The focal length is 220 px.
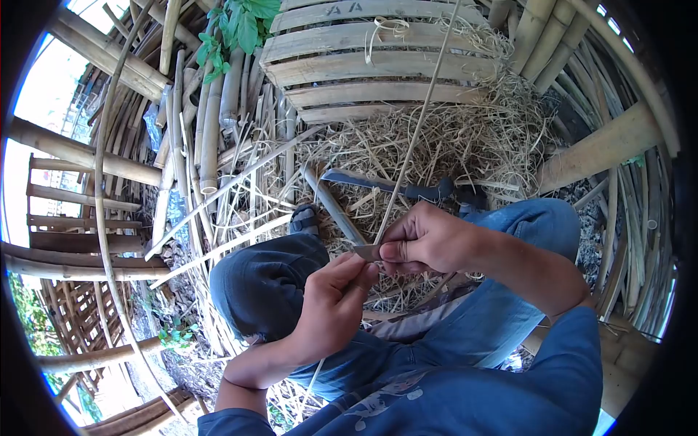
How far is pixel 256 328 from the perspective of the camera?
0.856ft

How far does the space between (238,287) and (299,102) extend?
570 millimetres

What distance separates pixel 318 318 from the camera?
0.190 m

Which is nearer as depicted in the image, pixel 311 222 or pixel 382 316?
pixel 382 316

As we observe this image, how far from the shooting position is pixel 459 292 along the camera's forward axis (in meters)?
0.461

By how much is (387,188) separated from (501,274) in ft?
1.511

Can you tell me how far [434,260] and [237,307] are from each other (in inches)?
9.69

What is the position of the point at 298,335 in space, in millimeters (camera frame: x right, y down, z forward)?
(-46, 126, 195)

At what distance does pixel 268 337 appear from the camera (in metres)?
0.270

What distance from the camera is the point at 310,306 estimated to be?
7.80 inches

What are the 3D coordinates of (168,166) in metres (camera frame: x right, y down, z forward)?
(-0.872, -0.212, 0.837)

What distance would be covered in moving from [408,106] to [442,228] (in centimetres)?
55.7

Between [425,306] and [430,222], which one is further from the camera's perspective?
[425,306]

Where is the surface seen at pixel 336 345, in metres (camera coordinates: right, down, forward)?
(-0.008, 0.130, 0.184)

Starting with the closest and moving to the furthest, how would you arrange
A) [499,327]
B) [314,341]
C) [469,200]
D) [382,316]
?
[314,341] < [499,327] < [382,316] < [469,200]

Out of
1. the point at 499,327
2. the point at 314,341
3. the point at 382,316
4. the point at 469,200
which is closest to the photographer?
the point at 314,341

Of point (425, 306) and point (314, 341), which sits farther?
point (425, 306)

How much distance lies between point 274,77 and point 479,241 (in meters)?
0.572

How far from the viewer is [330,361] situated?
1.012 ft

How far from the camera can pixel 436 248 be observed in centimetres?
18.8

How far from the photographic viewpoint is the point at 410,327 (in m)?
0.459

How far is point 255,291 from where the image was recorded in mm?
268

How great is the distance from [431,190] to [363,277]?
0.439 meters
